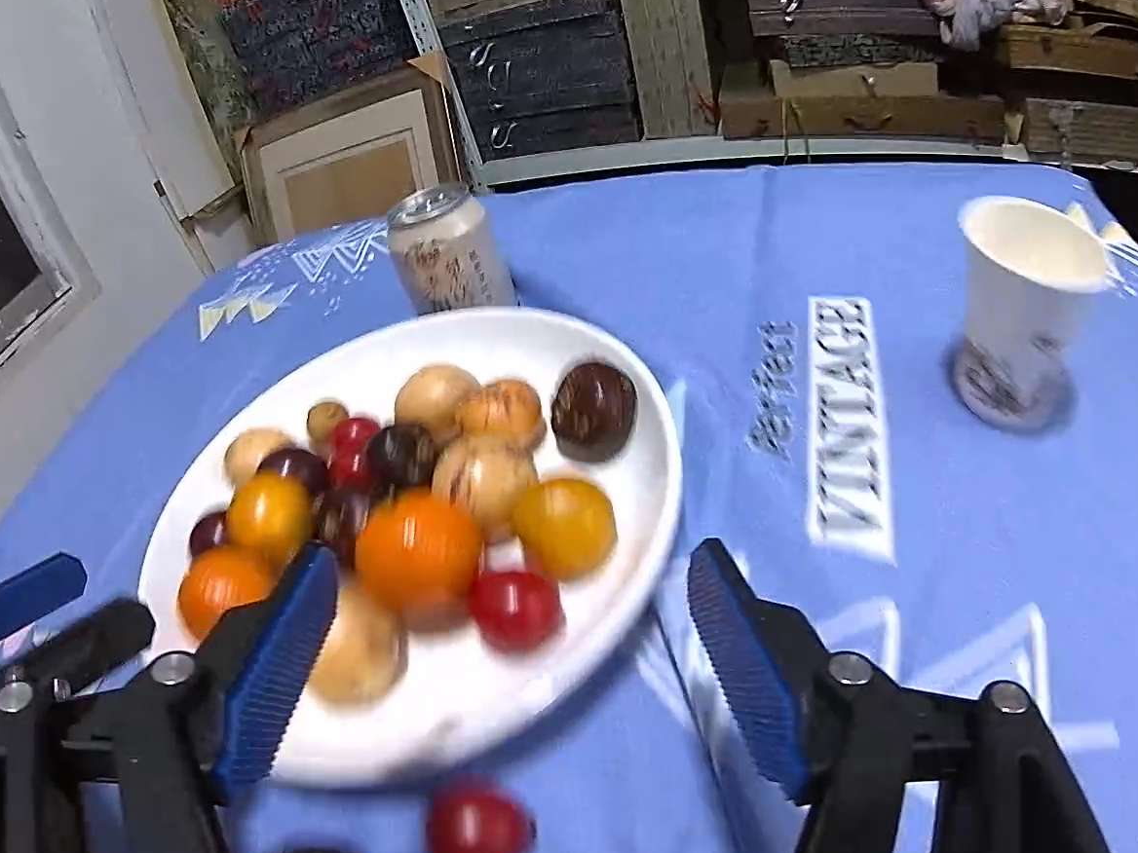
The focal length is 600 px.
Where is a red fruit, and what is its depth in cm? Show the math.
Location: (513, 606)
Edges: (472, 619), (560, 601)
Size in the image = sqrt((560 - 472)**2 + (619 - 601)**2) = 90 px
True size ~ 3.0 cm
Depth = focal length * true size / size in the image = 600 * 3.0 / 90 = 20.0 cm
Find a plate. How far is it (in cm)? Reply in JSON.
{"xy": [460, 698], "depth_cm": 18.9}
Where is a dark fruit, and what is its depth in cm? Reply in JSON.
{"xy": [400, 452], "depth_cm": 25.2}
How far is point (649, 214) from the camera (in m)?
0.428
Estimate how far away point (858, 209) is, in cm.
36.0
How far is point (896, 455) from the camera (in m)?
0.216
